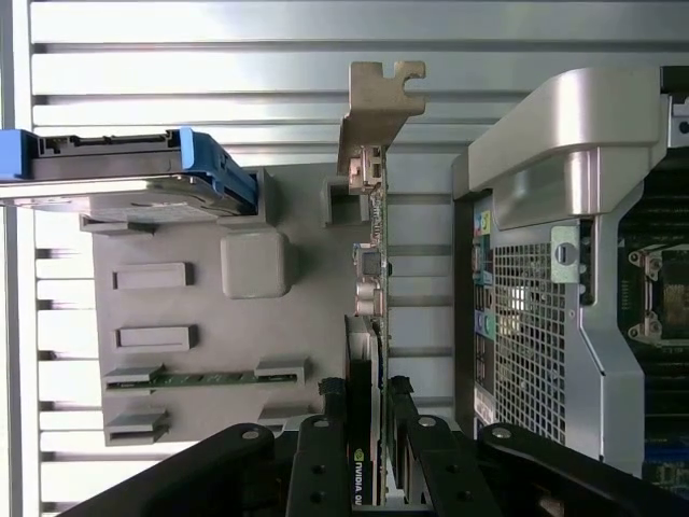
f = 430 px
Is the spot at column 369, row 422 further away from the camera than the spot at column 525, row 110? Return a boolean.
False
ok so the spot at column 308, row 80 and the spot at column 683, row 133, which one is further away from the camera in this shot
The spot at column 308, row 80.
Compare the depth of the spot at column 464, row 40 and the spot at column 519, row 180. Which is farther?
The spot at column 464, row 40.
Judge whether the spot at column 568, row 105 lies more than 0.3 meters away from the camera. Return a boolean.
False
